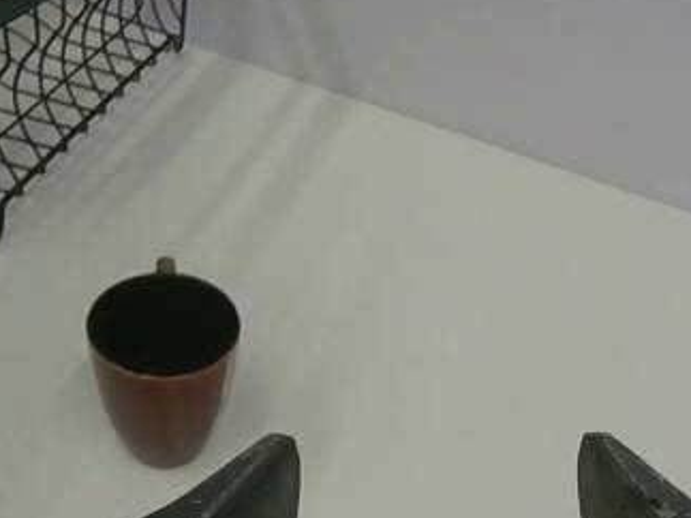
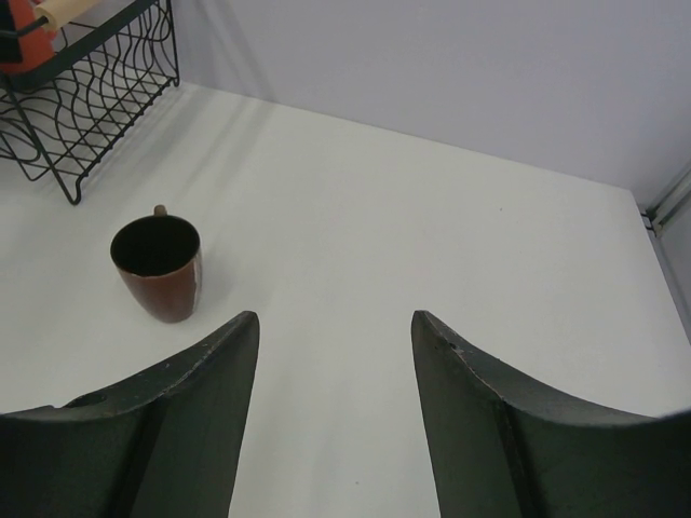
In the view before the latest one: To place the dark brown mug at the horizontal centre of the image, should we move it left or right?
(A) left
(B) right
B
